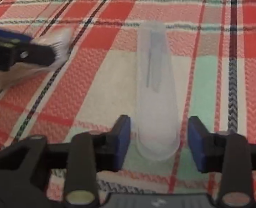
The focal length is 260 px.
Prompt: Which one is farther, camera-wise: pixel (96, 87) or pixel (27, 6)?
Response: The farther one is pixel (27, 6).

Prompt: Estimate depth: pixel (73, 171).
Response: About 74 mm from the camera.

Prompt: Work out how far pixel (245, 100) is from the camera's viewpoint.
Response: That's 178 mm.

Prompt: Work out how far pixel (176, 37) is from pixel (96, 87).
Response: It's about 89 mm.

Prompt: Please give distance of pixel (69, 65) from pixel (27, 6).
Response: 170 mm

